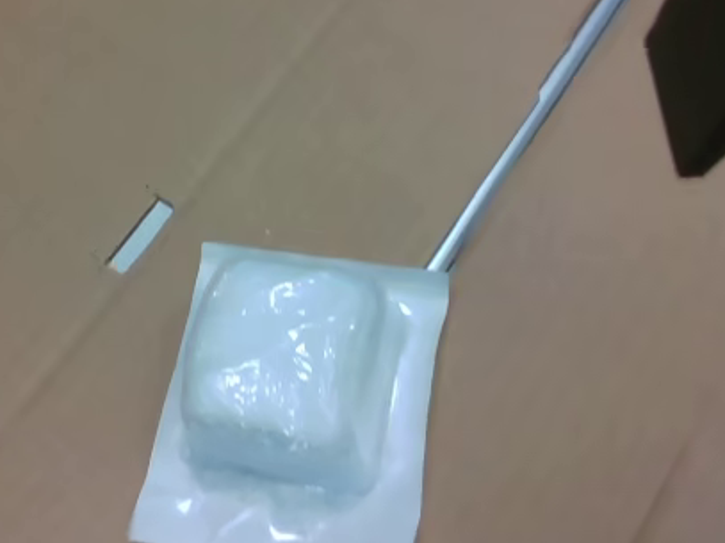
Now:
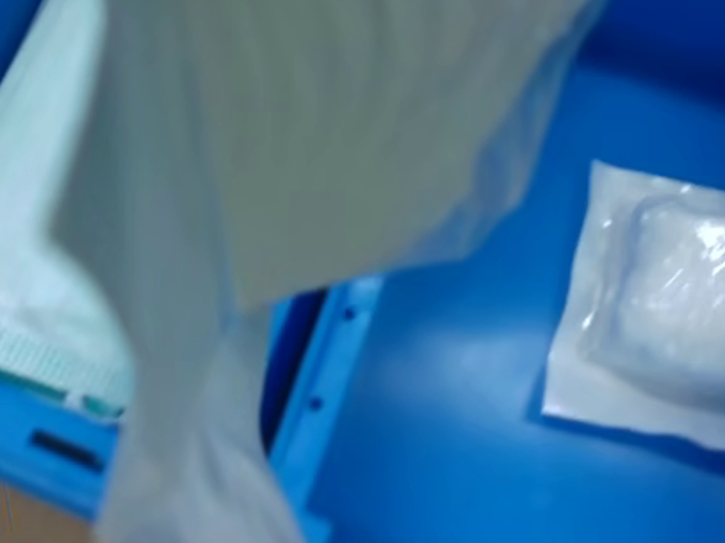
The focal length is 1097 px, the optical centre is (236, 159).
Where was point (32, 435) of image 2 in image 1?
out of view
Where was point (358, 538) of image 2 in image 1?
out of view
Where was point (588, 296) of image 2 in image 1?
out of view
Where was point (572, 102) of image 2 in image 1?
out of view
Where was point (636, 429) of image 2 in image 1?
out of view
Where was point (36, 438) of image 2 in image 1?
out of view
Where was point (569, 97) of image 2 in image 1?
out of view
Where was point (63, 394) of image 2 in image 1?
out of view
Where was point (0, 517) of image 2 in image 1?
out of view
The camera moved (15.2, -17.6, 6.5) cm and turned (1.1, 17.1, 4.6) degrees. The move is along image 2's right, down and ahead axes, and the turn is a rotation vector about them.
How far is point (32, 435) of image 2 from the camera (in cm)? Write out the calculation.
In image 1: out of view, so can't triangulate
Depth by eye ≈ 28.4 cm
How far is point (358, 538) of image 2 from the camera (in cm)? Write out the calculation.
In image 1: out of view, so can't triangulate
Depth by eye ≈ 32.7 cm
